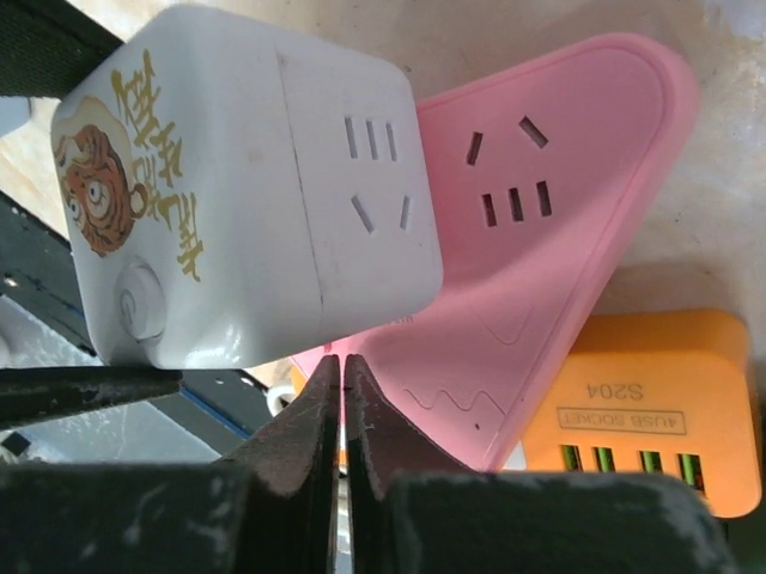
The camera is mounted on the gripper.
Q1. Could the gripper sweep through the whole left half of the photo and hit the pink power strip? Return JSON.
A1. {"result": "no"}

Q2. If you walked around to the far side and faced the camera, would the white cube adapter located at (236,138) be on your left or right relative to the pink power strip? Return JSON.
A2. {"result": "right"}

